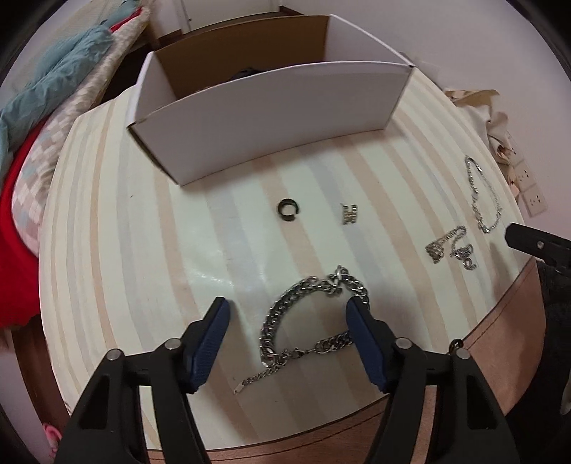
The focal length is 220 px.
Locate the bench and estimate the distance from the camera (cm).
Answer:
(142, 250), 13.3 cm

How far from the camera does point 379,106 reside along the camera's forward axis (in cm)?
13.2

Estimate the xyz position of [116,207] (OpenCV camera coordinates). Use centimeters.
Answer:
(-14.5, -2.9, 14.3)

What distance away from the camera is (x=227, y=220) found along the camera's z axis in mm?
138

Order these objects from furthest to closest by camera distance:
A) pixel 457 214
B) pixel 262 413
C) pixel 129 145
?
pixel 129 145
pixel 457 214
pixel 262 413

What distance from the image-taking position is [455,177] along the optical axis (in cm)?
15.0

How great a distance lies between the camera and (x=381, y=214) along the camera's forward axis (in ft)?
0.456

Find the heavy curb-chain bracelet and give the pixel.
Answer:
(306, 321)

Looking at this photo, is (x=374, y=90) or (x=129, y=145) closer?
(x=374, y=90)

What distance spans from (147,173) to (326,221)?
5.92 inches

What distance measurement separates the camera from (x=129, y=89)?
200mm

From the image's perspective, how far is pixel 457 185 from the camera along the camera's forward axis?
5.80 inches

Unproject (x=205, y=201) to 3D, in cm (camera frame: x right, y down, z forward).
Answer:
(-5.6, -2.8, 14.2)

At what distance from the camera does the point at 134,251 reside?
133 millimetres

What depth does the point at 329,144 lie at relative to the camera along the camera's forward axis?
15.5cm

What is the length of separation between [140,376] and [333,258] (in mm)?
118

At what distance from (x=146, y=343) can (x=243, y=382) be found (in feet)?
0.235

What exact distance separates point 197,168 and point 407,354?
0.157 m

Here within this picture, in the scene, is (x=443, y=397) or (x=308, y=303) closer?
(x=443, y=397)
